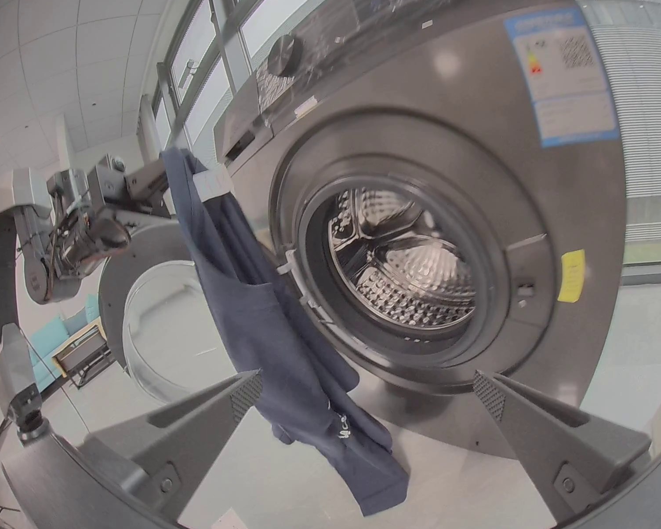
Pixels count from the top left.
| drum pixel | [398, 265] |
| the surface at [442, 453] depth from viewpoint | 40.4 centimetres |
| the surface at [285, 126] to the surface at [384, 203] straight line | 37.3 centimetres |
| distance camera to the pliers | not in frame |
